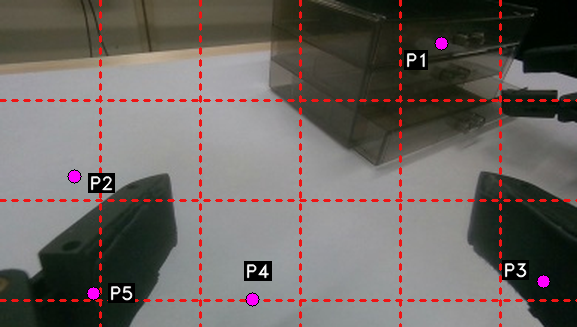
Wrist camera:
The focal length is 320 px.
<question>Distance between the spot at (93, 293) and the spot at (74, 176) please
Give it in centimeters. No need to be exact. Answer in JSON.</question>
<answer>{"answer_cm": 19}</answer>
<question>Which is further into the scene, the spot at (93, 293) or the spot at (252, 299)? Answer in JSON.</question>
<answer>{"answer": "spot at (252, 299)"}</answer>
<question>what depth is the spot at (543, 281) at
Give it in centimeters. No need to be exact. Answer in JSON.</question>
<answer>{"answer_cm": 7}</answer>
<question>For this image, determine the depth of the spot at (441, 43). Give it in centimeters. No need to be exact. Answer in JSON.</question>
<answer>{"answer_cm": 26}</answer>
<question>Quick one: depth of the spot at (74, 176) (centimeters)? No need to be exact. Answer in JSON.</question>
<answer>{"answer_cm": 21}</answer>
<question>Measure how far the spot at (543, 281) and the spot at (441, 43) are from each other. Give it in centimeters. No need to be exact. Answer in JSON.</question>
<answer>{"answer_cm": 24}</answer>
